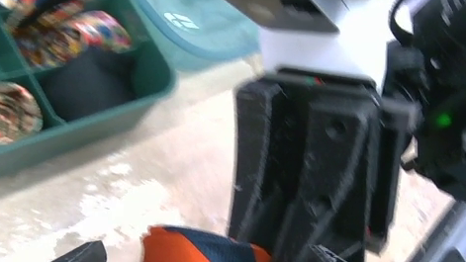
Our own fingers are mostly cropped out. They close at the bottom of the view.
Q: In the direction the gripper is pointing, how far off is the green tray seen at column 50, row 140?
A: 6.1 in
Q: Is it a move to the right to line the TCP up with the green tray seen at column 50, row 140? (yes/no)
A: no
